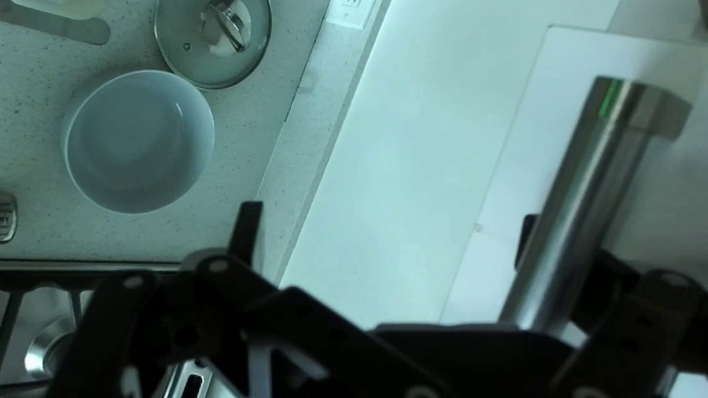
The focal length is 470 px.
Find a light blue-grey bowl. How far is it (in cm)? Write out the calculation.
Pixel: (137, 123)
Endpoints: (66, 165), (212, 118)
Apparent size = sqrt((212 - 66)**2 + (165 - 118)**2) = 153 px
Real size ~ 17.3 cm
Depth = focal length * real size / apparent size = 470 * 17.3 / 153 = 53.1 cm
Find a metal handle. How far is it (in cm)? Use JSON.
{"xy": [566, 249], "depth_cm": 12.8}
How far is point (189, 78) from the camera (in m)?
0.604
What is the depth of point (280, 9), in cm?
66.8
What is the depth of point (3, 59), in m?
0.481
